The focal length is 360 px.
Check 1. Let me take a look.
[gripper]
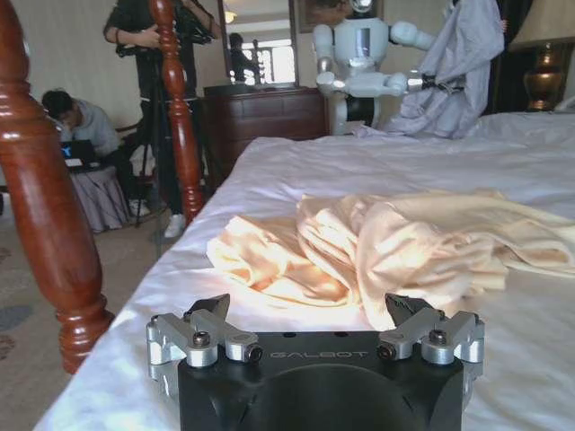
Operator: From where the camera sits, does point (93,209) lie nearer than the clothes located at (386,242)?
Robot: no
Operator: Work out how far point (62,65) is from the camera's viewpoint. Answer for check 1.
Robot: 11.3 feet
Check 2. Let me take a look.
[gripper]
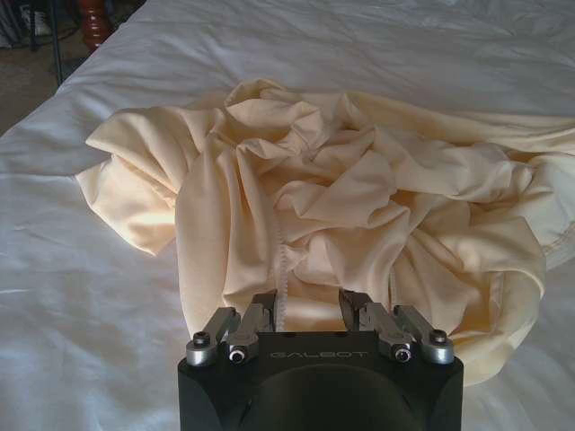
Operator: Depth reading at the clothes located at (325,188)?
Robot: 0.9 feet
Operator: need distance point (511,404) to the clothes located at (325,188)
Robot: 0.6 feet
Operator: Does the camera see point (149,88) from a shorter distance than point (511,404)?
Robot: no
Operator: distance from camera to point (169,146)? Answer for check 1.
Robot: 7.3 feet
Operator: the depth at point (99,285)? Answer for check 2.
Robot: 0.8 feet
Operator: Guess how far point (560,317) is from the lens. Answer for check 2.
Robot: 1.0 feet
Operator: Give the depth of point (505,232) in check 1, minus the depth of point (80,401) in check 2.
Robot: 0.8 feet
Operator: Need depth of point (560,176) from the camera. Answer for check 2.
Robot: 1.1 feet
